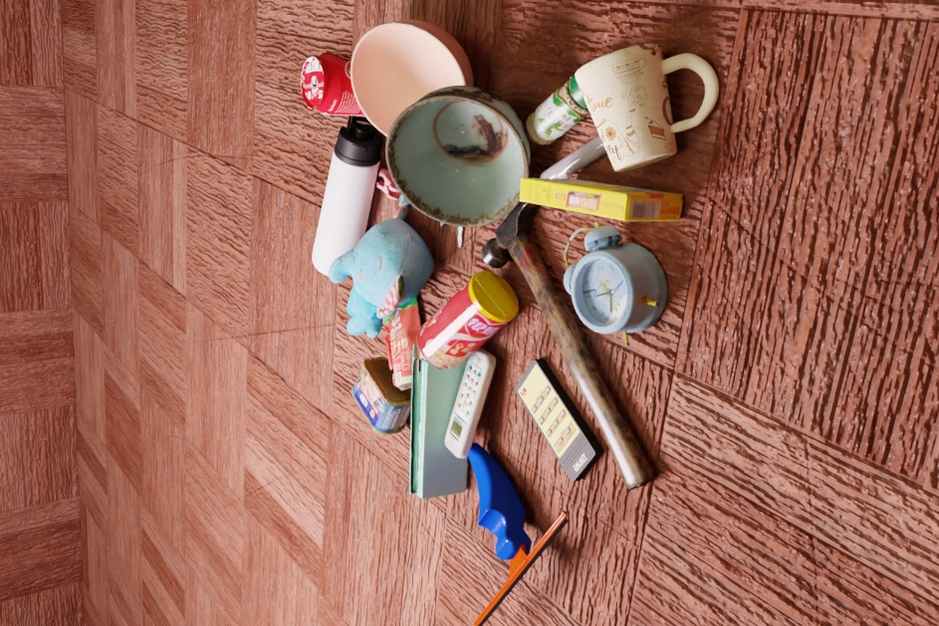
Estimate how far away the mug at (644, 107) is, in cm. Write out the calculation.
Edge pixels: (593, 123), (717, 76)
Real span across the view ~ 12.1 cm
Span in pixels = sqrt((717 - 593)**2 + (123 - 76)**2) = 133 px
Focal length ~ 910 px
Depth = focal length * real span / span in pixels = 910 * 12.1 / 133 = 82.8 cm
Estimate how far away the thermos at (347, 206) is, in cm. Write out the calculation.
Edge pixels: (359, 118), (327, 275)
Real span across the view ~ 22.7 cm
Span in pixels = sqrt((359 - 327)**2 + (275 - 118)**2) = 160 px
Depth = focal length * real span / span in pixels = 910 * 22.7 / 160 = 129.1 cm
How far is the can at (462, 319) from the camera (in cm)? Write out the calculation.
Edge pixels: (428, 362), (508, 282)
Real span across the view ~ 13.3 cm
Span in pixels = sqrt((508 - 428)**2 + (362 - 282)**2) = 113 px
Depth = focal length * real span / span in pixels = 910 * 13.3 / 113 = 107.1 cm
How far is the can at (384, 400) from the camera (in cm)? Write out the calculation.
Edge pixels: (361, 367), (404, 424)
Real span across the view ~ 10.1 cm
Span in pixels = sqrt((404 - 361)**2 + (424 - 367)**2) = 71 px
Depth = focal length * real span / span in pixels = 910 * 10.1 / 71 = 129.5 cm
